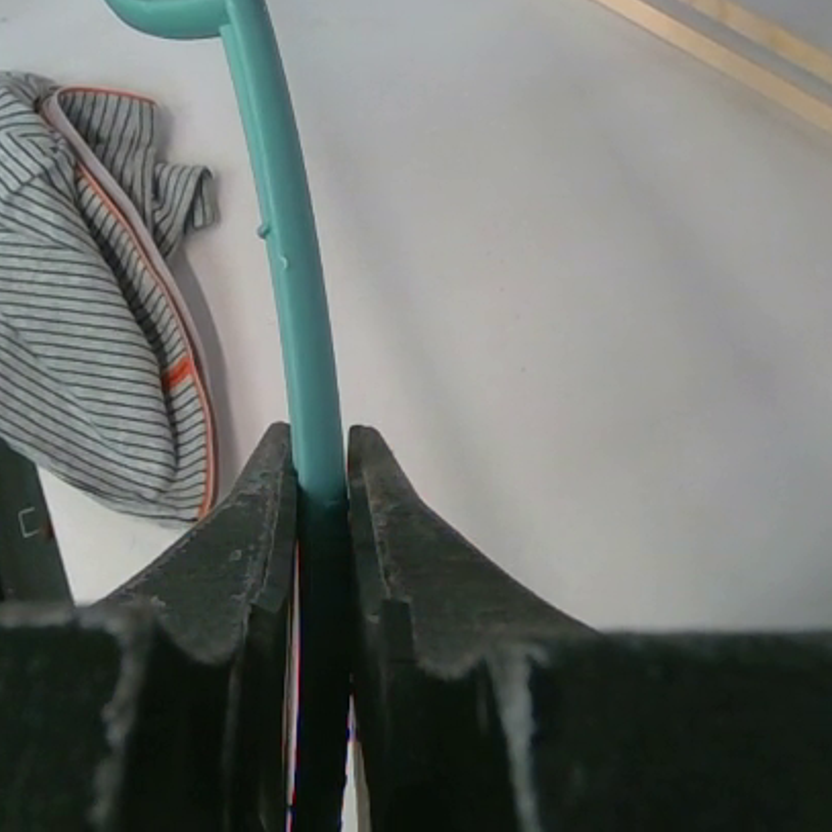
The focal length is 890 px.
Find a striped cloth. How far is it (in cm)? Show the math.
Position in the image: (43, 321)
Opposite edges: (38, 75), (43, 466)
Span in pixels = √((43 − 38)² + (466 − 75)²) = 391 px
Real span ≈ 20.9 cm
Depth = focal length × real span ÷ span in pixels = 890 × 20.9 ÷ 391 = 47.6 cm
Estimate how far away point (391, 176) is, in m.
0.50
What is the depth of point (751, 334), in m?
0.46
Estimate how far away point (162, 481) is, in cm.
41.5
